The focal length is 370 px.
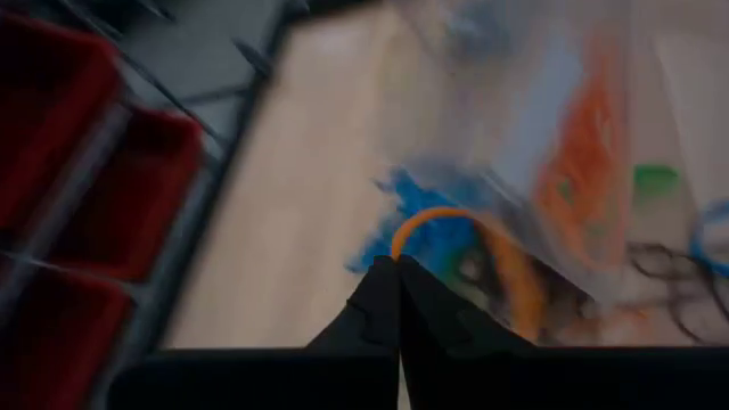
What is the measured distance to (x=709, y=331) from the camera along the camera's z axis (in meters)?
0.226

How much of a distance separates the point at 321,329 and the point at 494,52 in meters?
0.346

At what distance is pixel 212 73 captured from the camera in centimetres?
220.5

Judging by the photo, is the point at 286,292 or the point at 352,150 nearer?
the point at 286,292

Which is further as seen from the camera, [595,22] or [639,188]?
[595,22]

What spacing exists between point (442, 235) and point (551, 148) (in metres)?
0.123

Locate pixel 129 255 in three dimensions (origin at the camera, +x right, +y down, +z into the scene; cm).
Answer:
(-71.6, 14.3, 110.2)

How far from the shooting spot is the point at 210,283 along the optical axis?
41.1 cm

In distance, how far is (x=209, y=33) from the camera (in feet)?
8.237

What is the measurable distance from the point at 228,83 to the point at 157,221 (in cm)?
121.6

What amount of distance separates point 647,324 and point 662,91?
20.3 cm

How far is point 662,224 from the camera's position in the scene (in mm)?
265

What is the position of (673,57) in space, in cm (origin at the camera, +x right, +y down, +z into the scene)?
(27.2, -13.4, 32.3)

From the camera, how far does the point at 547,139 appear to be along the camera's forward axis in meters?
0.326

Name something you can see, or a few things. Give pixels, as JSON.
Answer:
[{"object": "orange band", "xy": [456, 229]}]

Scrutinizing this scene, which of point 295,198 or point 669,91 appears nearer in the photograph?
point 669,91

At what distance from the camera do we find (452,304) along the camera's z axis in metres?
0.074

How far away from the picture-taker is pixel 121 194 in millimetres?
1183
